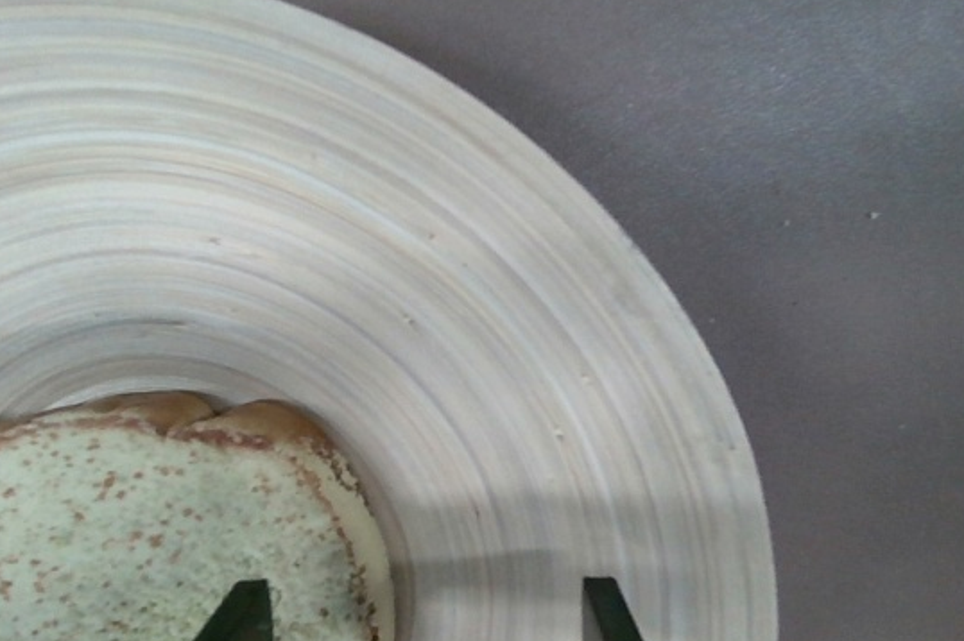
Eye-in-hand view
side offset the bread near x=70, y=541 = left by 8 centimeters
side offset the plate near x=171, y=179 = left by 5 centimeters
